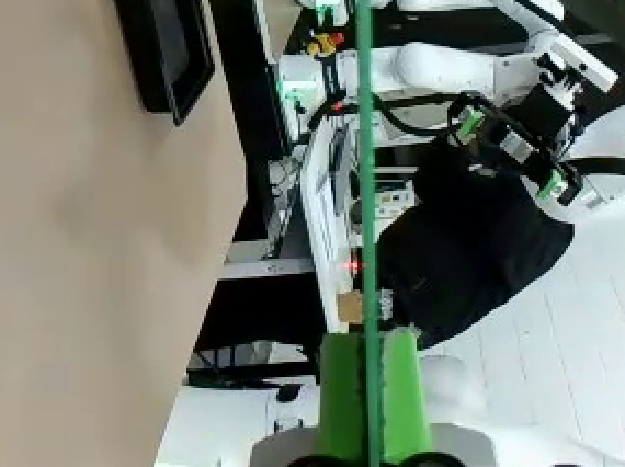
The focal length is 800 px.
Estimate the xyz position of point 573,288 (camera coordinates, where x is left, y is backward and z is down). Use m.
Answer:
(-1.518, -4.477, 0.337)

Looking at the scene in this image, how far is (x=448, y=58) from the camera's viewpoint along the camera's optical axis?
1.80 metres

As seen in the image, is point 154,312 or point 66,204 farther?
point 154,312

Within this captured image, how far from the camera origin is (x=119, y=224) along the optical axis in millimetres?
572

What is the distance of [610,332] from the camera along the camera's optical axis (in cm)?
403.5

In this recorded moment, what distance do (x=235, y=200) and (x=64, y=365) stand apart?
436mm

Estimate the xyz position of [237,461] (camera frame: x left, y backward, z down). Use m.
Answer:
(0.087, -0.881, 0.260)

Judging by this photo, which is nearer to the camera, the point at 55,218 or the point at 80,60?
the point at 55,218

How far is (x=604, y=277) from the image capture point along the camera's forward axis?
4471mm

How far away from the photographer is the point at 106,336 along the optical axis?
533 millimetres

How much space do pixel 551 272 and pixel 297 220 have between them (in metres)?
2.81

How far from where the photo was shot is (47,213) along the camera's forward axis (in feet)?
1.54

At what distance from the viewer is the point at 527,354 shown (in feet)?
13.45

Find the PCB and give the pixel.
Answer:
[360,108]

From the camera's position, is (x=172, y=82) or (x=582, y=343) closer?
(x=172, y=82)

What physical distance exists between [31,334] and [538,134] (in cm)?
56.2

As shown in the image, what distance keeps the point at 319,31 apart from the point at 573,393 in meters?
2.40

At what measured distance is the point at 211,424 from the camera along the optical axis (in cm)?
89.4
